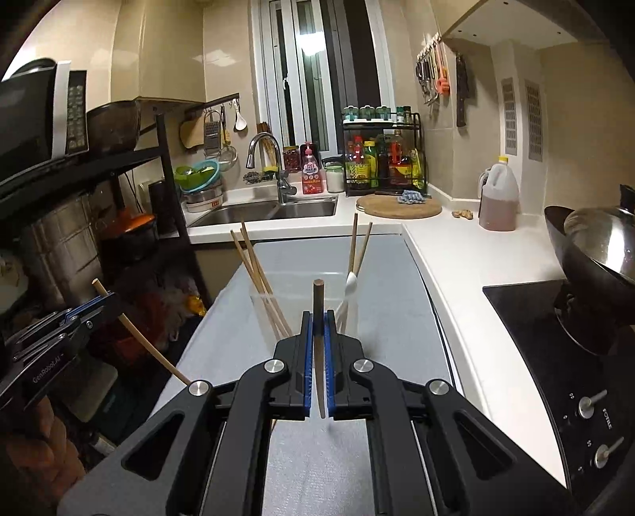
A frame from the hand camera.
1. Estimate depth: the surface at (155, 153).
655 mm
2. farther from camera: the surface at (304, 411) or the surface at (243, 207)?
the surface at (243, 207)
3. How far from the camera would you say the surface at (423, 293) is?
504 mm
